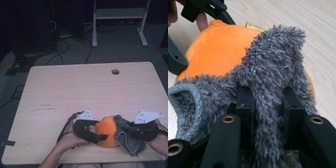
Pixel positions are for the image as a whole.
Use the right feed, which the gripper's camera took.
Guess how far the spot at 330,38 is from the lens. Approximately 296 mm.
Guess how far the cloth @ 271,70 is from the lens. Approximately 87 mm.
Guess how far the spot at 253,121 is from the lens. Approximately 81 mm.
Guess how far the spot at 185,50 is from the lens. Approximately 261 mm.
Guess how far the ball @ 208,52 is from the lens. Approximately 136 mm.
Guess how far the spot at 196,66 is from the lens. Approximately 127 mm.
